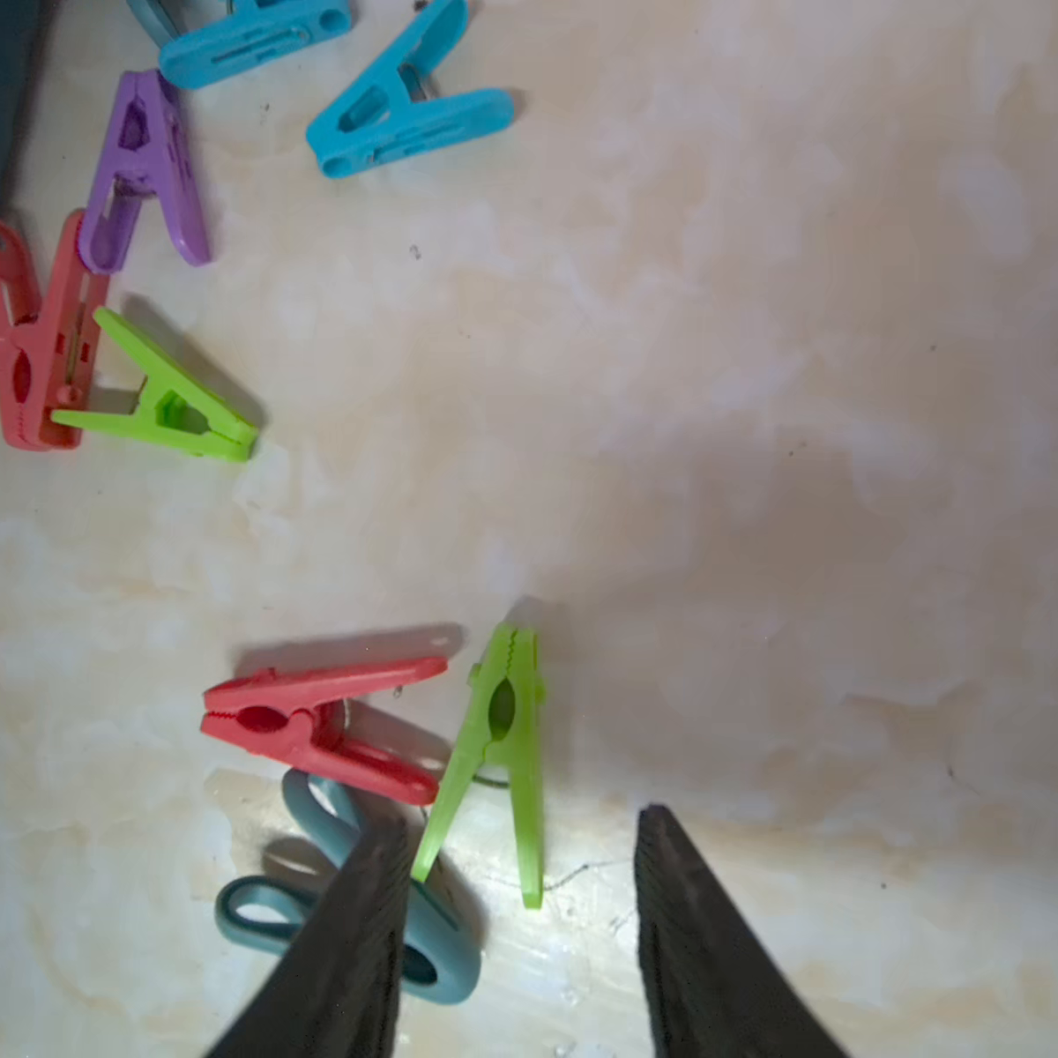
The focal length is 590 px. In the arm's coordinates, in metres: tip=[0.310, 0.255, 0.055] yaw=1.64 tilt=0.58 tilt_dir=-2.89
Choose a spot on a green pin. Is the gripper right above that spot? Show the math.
Green pin: pixel (501, 733)
Going straight down, the gripper lands at: (552, 768)
Offset right in the image ≈ -0.010 m
Offset up in the image ≈ 0.009 m
Image right, in the arm's axes = (cos(yaw), sin(yaw)) = (cos(1.64), sin(1.64)) = (-0.069, 0.998)
Image up, in the arm's axes = (-sin(yaw), cos(yaw)) = (-0.998, -0.069)
Move = offset right · image right + offset up · image up = -0.010 · (-0.069, 0.998) + 0.009 · (-0.998, -0.069) = (-0.008, -0.011) m
Target = tip + move = (0.310, 0.255) + (-0.008, -0.011) = (0.302, 0.244) m
Distance to move = √((-0.008)² + (-0.011)²) = 0.014 m
Lined up (within 0.02 m)? 0.014 < 0.02, so yes
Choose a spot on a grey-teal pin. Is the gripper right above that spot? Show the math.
Grey-teal pin: pixel (257, 908)
Going straight down, the gripper lands at: (552, 768)
Offset right in the image ≈ -0.070 m
Offset up in the image ≈ -0.032 m
Image right, in the arm's axes = (cos(yaw), sin(yaw)) = (cos(1.64), sin(1.64)) = (-0.069, 0.998)
Image up, in the arm's axes = (-sin(yaw), cos(yaw)) = (-0.998, -0.069)
Move = offset right · image right + offset up · image up = -0.070 · (-0.069, 0.998) + (-0.032) · (-0.998, -0.069) = (0.037, -0.068) m
Target = tip + move = (0.310, 0.255) + (0.037, -0.068) = (0.347, 0.187) m
Distance to move = √(0.037² + (-0.068)²) = 0.077 m
Lined up (within 0.02 m)? 0.077 ≥ 0.02, so no
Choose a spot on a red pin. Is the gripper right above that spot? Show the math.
Red pin: pixel (326, 726)
Going straight down, the gripper lands at: (552, 768)
Offset right in the image ≈ -0.053 m
Offset up in the image ≈ 0.009 m
Image right, in the arm's axes = (cos(yaw), sin(yaw)) = (cos(1.64), sin(1.64)) = (-0.069, 0.998)
Image up, in the arm's axes = (-sin(yaw), cos(yaw)) = (-0.998, -0.069)
Move = offset right · image right + offset up · image up = -0.053 · (-0.069, 0.998) + 0.009 · (-0.998, -0.069) = (-0.005, -0.054) m
Target = tip + move = (0.310, 0.255) + (-0.005, -0.054) = (0.305, 0.201) m
Distance to move = √((-0.005)² + (-0.054)²) = 0.054 m
Lined up (within 0.02 m)? 0.054 ≥ 0.02, so no
